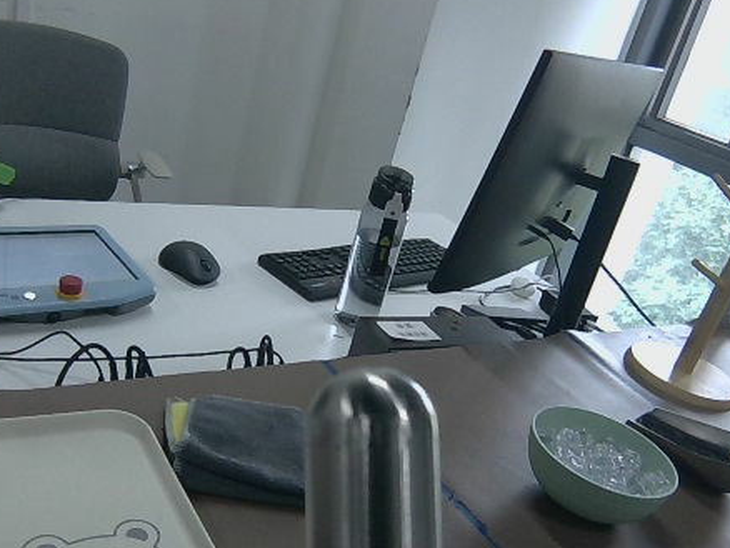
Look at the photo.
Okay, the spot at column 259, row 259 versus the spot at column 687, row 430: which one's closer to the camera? The spot at column 687, row 430 is nearer the lens.
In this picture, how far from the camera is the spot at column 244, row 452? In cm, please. Depth: 64.8 centimeters.
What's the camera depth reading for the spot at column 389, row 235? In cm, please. Depth: 123.1 centimeters.
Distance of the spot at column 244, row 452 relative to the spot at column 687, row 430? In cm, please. Roughly 53.1 centimeters in a straight line.
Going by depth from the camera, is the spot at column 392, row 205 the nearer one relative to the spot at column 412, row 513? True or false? false
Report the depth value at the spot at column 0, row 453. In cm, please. About 57.3 centimeters from the camera.
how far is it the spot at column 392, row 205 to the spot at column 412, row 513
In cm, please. Approximately 112.4 centimeters.
